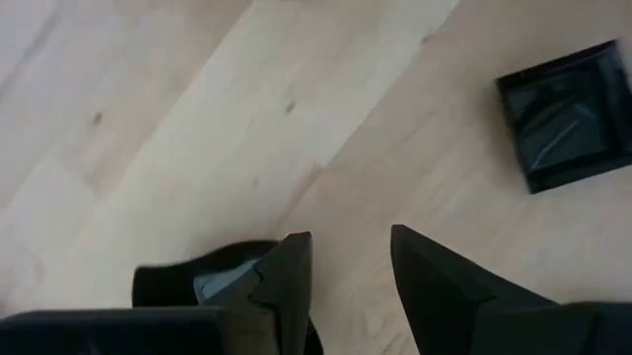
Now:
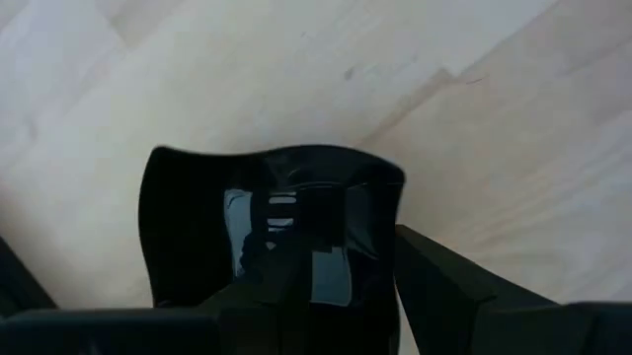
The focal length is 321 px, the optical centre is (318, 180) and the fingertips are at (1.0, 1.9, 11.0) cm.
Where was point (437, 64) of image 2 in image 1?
[311, 162]
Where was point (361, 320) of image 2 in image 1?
out of view
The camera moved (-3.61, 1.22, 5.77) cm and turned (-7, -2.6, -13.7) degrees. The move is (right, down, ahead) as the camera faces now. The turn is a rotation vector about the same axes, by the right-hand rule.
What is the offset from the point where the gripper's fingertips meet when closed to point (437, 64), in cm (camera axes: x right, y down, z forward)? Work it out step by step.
Match in image 1: (311, 162)
Lens distortion: small
With the camera's turn undone = (311, 162) rotated by (7, 2.6, 13.7) degrees = (335, 123)
Shift in x = 335 - 437 = -102 px
Pixels from centre = 335 - 318 = 17 px
Depth = (focal length * move right - pixels from centre * move ahead) / shift = (321 * (-3.61) - 17 * 5.77) / (-102) = (-1158.81 - 98.09) / (-102) = -1256.9 / (-102) = 12.3 cm
Right of the camera = (x - centre x) * depth / focal length = (437 - 318) * 12.3 / 321 = 4.6 cm
Down from the camera = (y - centre y) * depth / focal length = (64 - 180) * 12.3 / 321 = -4.4 cm
Offset = (right, down, depth) - fingertips = (4.6, -4.4, 12.3) - (1.0, 1.9, 11.0) = (3.6, -6.3, 1.3) cm
If I closed now, would that point be between the fingertips? no
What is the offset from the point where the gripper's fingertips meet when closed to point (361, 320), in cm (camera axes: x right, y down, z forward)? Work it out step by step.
Match in image 1: out of view, so can't triangulate
Estimated depth: about 10.6 cm
Right of the camera = (x - centre x) * depth / focal length = (361 - 318) * 10.6 / 321 = 1.4 cm
Down from the camera = (y - centre y) * depth / focal length = (320 - 180) * 10.6 / 321 = 4.6 cm
Offset = (right, down, depth) - fingertips = (1.4, 4.6, 10.6) - (1.0, 1.9, 11.0) = (0.4, 2.7, -0.4) cm
If I closed now, would that point be between the fingertips? no
